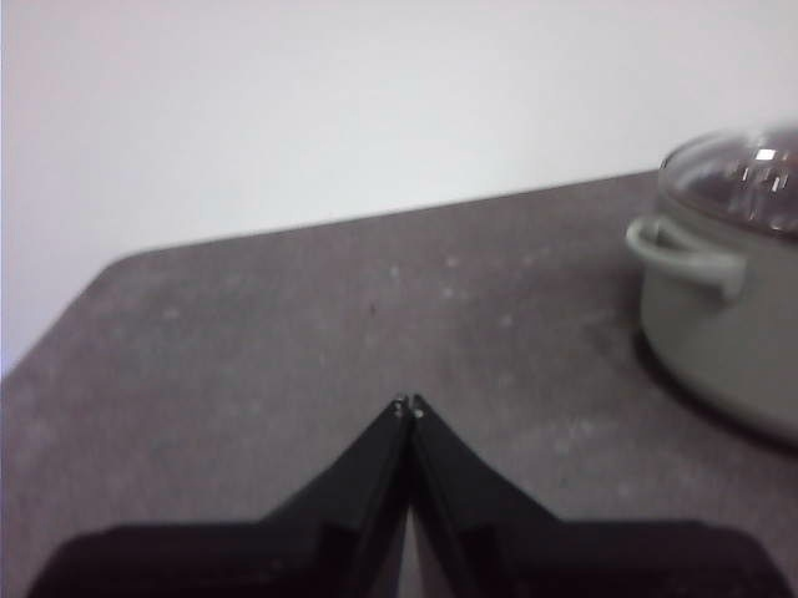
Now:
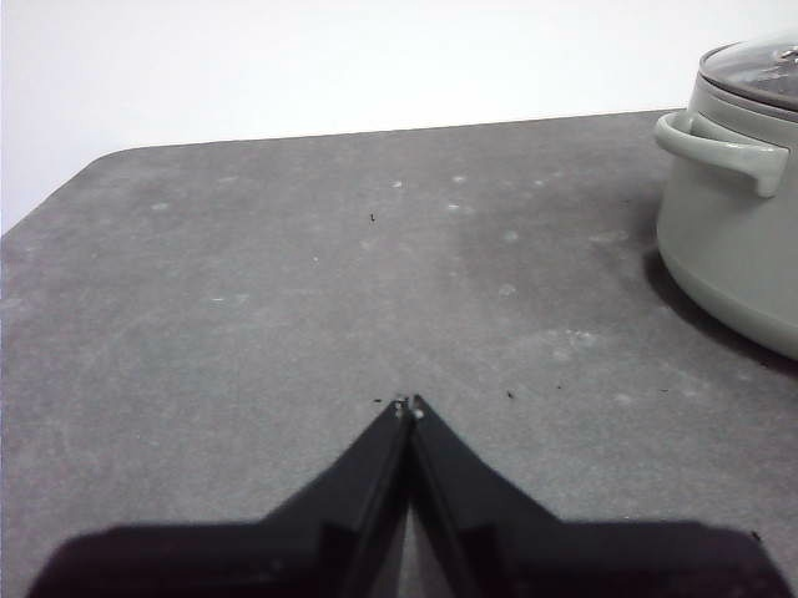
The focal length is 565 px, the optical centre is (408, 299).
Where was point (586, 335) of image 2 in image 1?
[584, 424]
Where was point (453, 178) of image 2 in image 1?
[446, 261]
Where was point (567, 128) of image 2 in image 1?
[551, 200]
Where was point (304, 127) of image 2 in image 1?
[302, 218]
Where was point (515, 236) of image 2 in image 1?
[510, 320]
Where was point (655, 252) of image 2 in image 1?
[642, 334]
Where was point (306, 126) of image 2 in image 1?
[303, 217]
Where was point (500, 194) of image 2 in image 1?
[492, 276]
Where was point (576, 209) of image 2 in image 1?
[565, 288]
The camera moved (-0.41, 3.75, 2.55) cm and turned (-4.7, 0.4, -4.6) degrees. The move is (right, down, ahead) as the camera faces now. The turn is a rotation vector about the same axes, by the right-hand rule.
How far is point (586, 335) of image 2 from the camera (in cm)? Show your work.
Same point in image 1: (584, 424)
Lens distortion: small
With the camera's turn undone = (584, 424) rotated by (4.7, -0.4, 4.6) degrees = (568, 389)
Disparity in y = 389 - 335 = 54 px
Pixels from centre = 389 - 299 = 90 px
Depth = (focal length * move down - pixels from centre * move ahead) / disparity = (565 * 3.75 - 90 * 2.55) / 54 = (2118.75 - 229.5) / 54 = 1889.25 / 54 = 35.0 cm
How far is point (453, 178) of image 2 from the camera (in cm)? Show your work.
Same point in image 1: (446, 261)
Lens distortion: small
With the camera's turn undone = (446, 261) rotated by (4.7, -0.4, 4.6) degrees = (447, 217)
Disparity in y = 217 - 178 = 39 px
Pixels from centre = 217 - 299 = -82 px
Depth = (focal length * move down - pixels from centre * move ahead) / disparity = (565 * 3.75 - (-82) * 2.55) / 39 = (2118.75 - (-209.1)) / 39 = 2327.85 / 39 = 59.7 cm
